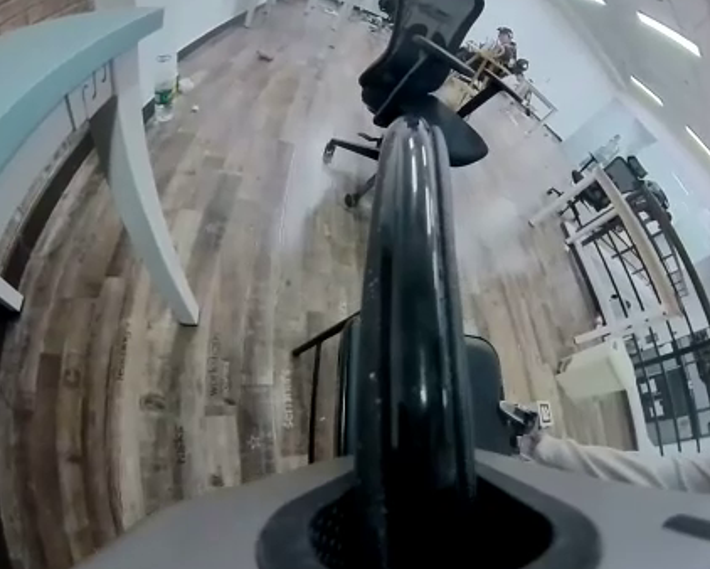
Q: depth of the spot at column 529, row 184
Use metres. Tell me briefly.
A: 2.44 m, roughly.
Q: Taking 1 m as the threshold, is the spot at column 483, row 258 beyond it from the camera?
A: Yes.
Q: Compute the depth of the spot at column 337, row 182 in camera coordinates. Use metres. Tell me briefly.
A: About 1.28 m.
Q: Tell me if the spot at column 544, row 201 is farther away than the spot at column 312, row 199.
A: Yes.
